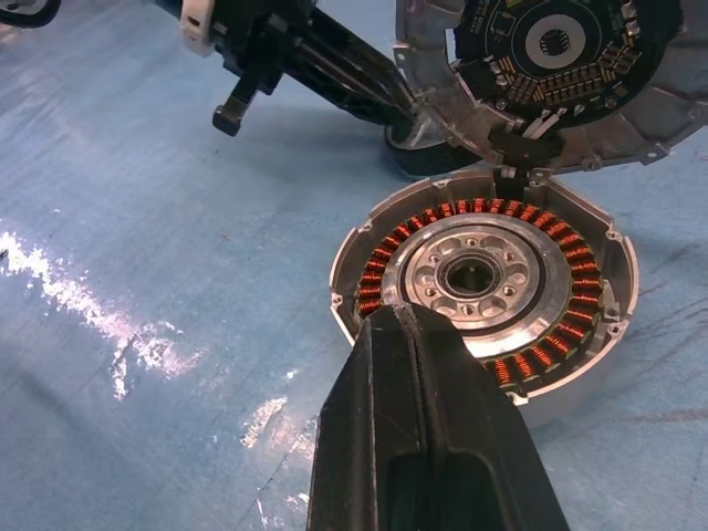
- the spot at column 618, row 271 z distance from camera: 13.6 cm
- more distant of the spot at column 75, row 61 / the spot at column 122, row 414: the spot at column 75, row 61
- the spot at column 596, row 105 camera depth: 13.6 cm
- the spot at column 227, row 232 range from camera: 24.6 cm
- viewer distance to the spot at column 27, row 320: 24.5 cm
